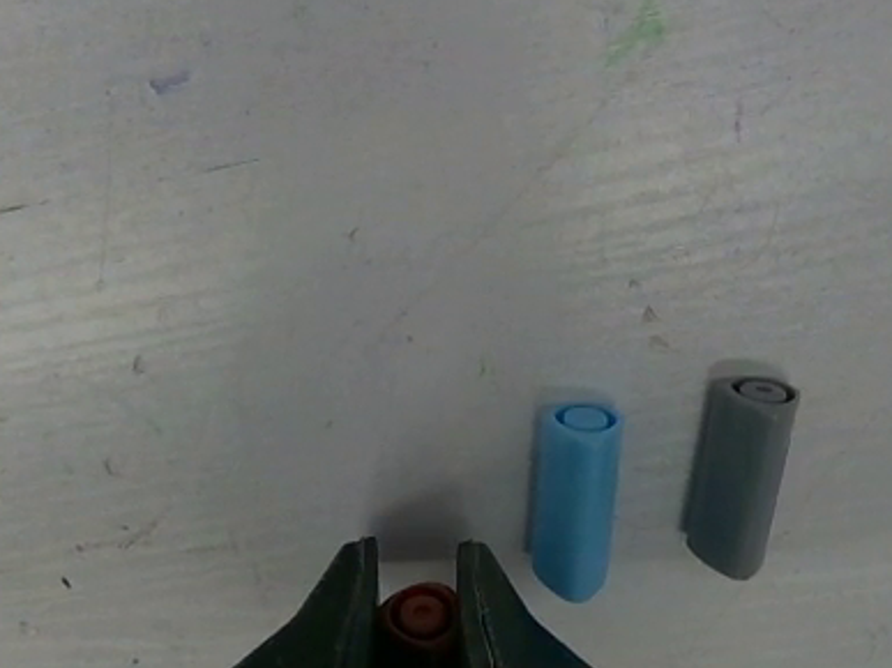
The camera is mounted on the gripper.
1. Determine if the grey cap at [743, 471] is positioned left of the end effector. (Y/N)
N
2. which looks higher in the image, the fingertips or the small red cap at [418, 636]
The fingertips
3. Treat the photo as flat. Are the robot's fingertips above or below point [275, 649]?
Above
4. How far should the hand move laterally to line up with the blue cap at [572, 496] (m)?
Right: 0.024 m
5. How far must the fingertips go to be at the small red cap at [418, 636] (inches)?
1.0 in
